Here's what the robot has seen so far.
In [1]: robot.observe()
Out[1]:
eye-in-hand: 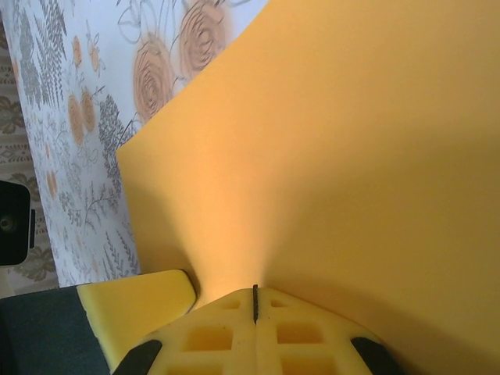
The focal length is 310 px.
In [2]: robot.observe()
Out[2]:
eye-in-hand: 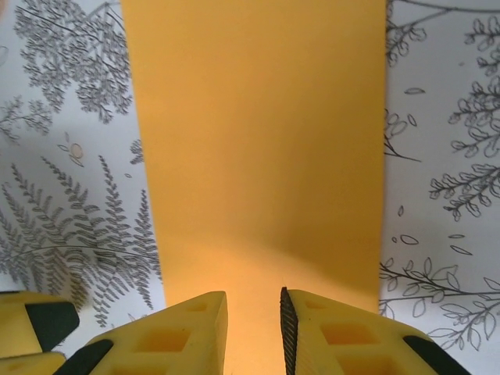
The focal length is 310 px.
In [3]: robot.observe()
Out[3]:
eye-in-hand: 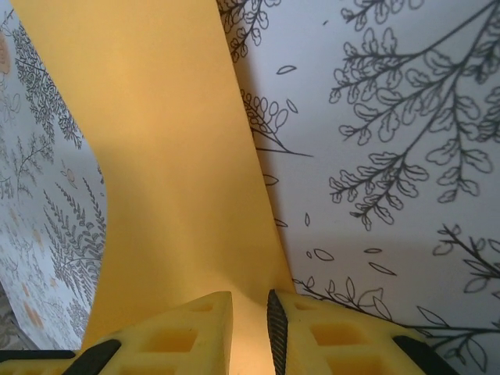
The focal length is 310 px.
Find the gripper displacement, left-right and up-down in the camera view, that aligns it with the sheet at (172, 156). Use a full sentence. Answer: To line the gripper up with the sheet at (172, 156), it should move 2.7 centimetres to the left and 3.8 centimetres up.
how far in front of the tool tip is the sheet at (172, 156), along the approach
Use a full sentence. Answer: The remaining forward travel before the fingers are even with the sheet at (172, 156) is 2.6 centimetres.
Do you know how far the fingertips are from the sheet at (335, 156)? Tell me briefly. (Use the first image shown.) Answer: Distance from the fingertips to the sheet at (335, 156): 5.2 centimetres.
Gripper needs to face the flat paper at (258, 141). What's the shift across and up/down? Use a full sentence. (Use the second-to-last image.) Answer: Lining the jaws up with the flat paper at (258, 141) requires a translation of 0.1 centimetres to the right and 4.1 centimetres up.
